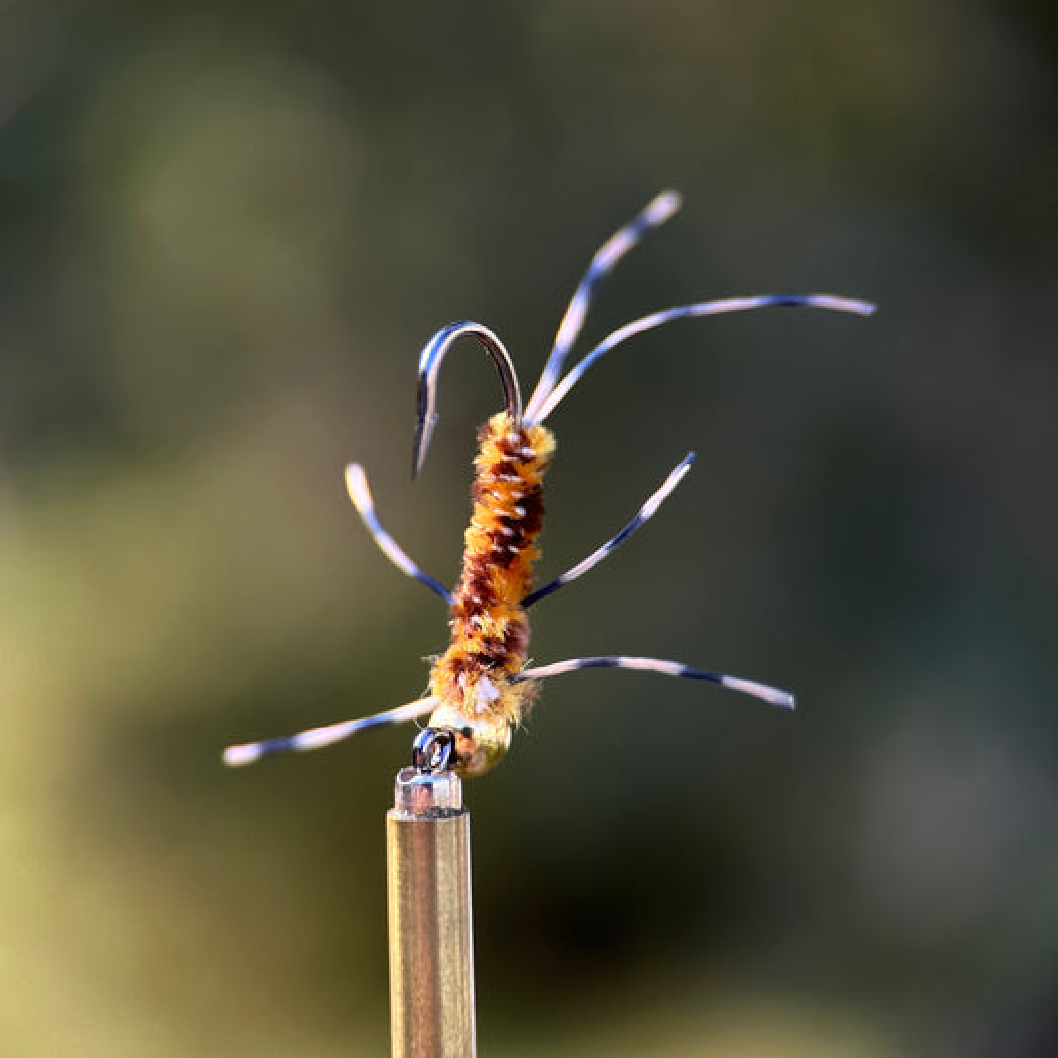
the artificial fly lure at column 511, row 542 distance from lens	8 centimetres
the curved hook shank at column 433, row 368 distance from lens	7 centimetres
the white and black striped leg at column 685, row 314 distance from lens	8 centimetres
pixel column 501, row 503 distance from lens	8 centimetres
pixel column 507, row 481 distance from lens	8 centimetres
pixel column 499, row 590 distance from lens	8 centimetres
